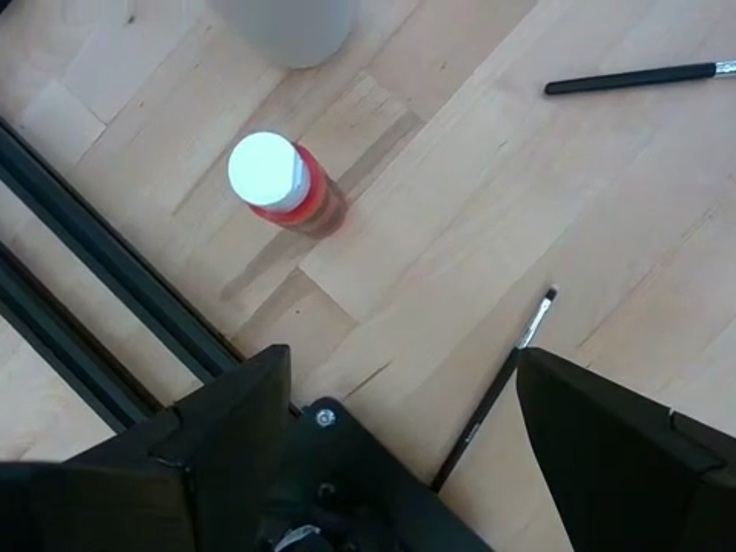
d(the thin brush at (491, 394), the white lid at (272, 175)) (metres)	0.167
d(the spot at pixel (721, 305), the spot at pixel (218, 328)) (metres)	0.271
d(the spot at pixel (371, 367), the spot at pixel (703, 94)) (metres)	0.227
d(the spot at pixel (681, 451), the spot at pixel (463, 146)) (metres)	0.230
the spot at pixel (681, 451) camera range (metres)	0.063
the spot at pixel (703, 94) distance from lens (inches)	10.3
